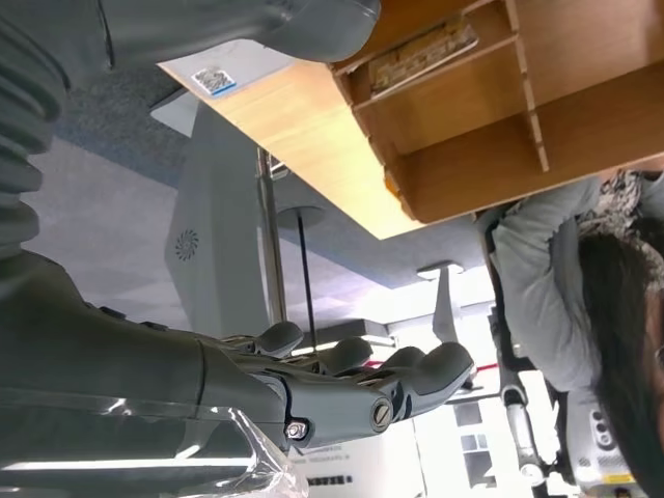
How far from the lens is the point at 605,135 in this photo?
29.4 centimetres

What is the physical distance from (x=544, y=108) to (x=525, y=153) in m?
0.04

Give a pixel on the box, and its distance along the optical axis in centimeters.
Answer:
(560,156), 30.3 centimeters

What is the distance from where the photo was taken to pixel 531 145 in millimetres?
312

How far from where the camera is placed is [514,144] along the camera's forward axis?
31.9cm

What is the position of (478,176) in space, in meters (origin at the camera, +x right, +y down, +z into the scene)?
(0.107, -0.053, 0.326)

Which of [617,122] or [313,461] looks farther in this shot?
[313,461]

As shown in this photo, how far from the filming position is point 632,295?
0.82m

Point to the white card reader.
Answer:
[240, 64]

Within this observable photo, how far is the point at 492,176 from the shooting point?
32.0 centimetres

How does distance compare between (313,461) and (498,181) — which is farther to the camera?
(313,461)

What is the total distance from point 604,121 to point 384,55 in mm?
165

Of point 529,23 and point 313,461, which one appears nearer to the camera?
point 529,23

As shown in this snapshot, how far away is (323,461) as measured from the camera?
5684mm

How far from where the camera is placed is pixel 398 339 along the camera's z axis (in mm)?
6417

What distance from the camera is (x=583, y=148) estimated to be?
0.30 meters

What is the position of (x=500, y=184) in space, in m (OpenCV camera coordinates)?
(0.119, -0.046, 0.316)

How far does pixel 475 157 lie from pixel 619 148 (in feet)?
0.30

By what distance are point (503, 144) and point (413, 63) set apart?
13.5 centimetres
